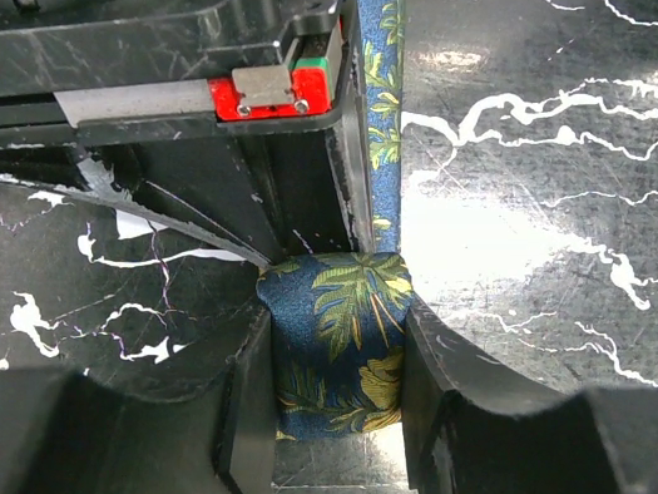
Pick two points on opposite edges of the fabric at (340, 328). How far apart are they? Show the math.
True size ≈ 4.7 cm
Opposite edges: (329, 254), (357, 431)
Apparent size = √((357 − 329)² + (431 − 254)²) = 179 px
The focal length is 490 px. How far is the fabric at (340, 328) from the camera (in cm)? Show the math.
Depth = focal length × true size / apparent size = 490 × 4.7 / 179 = 12.9 cm
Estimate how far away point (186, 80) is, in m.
0.086
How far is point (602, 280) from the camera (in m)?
0.182
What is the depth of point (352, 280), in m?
0.127
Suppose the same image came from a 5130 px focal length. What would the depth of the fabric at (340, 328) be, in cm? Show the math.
Depth = focal length × true size / apparent size = 5130 × 4.7 / 179 = 134.7 cm
